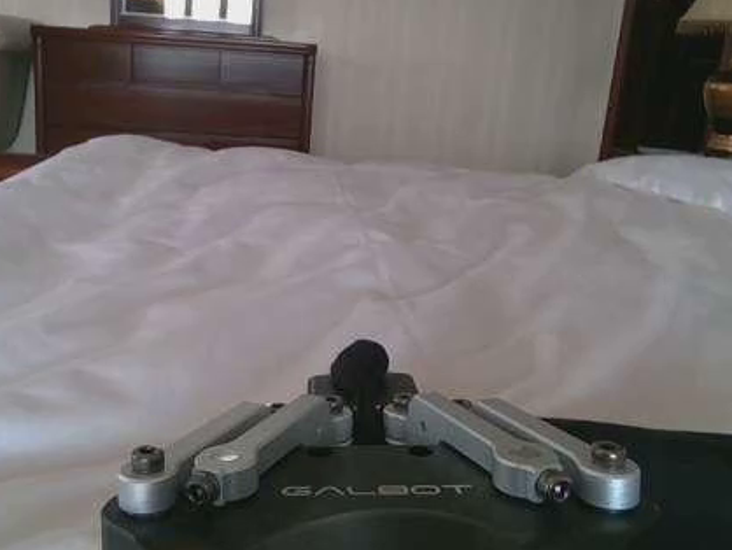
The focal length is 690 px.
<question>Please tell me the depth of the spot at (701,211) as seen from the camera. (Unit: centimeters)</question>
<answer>117.6 cm</answer>
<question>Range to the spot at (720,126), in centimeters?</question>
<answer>237.3 cm</answer>
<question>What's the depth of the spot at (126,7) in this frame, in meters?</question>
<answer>3.055 m</answer>
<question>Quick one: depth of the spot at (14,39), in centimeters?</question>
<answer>252.8 cm</answer>
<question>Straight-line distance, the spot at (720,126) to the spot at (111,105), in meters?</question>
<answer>2.291 m</answer>
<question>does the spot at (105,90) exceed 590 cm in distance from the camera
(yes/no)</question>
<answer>No</answer>
